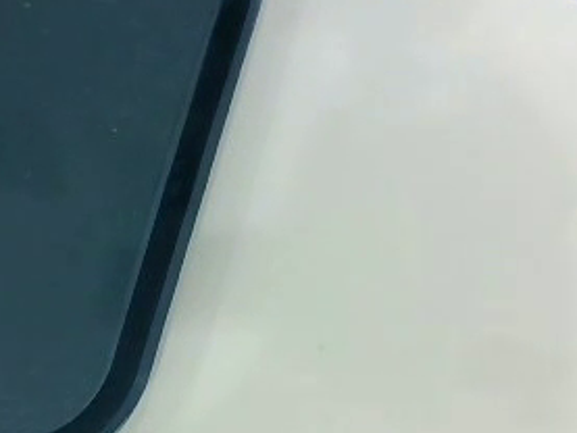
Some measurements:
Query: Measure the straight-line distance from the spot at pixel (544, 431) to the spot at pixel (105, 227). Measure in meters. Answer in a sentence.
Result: The straight-line distance between the spot at pixel (544, 431) and the spot at pixel (105, 227) is 0.228 m.
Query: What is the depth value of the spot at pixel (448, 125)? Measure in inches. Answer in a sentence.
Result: The estimated depth of the spot at pixel (448, 125) from the camera is 13.5 in.
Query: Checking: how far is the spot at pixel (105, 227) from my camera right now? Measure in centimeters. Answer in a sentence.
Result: The distance from the camera to the spot at pixel (105, 227) is 28.8 cm.
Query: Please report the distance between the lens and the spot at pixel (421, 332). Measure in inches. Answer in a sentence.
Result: The distance between the lens and the spot at pixel (421, 332) is 12.9 in.
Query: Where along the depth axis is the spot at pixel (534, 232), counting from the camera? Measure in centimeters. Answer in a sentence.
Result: The spot at pixel (534, 232) lies at roughly 35.1 cm from the camera.
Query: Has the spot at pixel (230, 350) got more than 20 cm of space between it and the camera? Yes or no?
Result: yes
